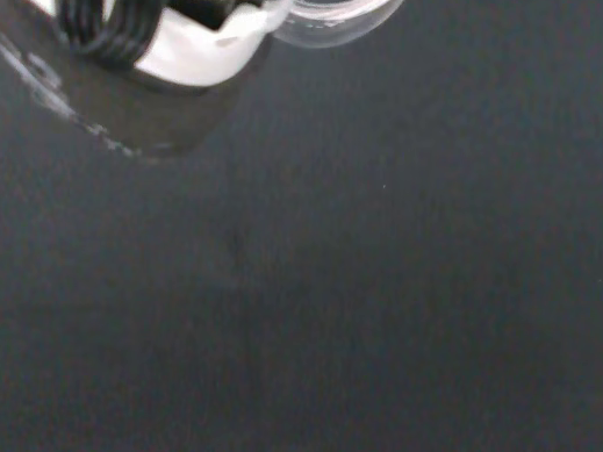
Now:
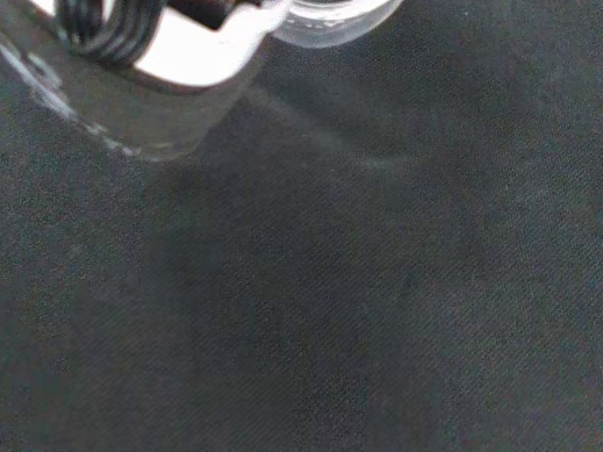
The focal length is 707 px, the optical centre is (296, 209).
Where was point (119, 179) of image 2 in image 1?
[208, 282]
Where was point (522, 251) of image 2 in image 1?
[422, 312]
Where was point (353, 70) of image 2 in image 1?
[329, 216]
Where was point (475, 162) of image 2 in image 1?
[396, 264]
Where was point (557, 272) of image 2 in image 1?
[441, 323]
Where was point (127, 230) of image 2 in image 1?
[214, 308]
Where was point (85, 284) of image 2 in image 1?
[195, 337]
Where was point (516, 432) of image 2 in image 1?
[418, 408]
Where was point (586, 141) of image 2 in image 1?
[458, 250]
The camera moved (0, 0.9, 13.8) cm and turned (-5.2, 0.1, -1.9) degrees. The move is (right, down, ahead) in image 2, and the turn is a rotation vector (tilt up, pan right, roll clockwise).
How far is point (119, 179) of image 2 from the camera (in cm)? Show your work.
Match in image 1: (208, 282)
Lens distortion: small
Corrected for the turn = (208, 282) rotated by (5.2, -0.1, 1.9) degrees = (206, 215)
Disparity in x = 206 - 119 = 87 px
Pixels from centre = 206 - 296 = -90 px
Depth = (focal length * move right - pixels from centre * move ahead) / disparity = (707 * 0 - (-90) * 13.8) / 87 = (0 - (-1242)) / 87 = 1242 / 87 = 14.3 cm
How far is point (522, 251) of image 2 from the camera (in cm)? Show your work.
Match in image 1: (422, 312)
Lens distortion: small
Corrected for the turn = (422, 312) rotated by (5.2, -0.1, 1.9) degrees = (417, 251)
Disparity in x = 417 - 522 = -105 px
Pixels from centre = 417 - 296 = 121 px
Depth = (focal length * move right - pixels from centre * move ahead) / disparity = (707 * 0 - 121 * 13.8) / (-105) = (0 - 1669.8) / (-105) = -1669.8 / (-105) = 15.9 cm
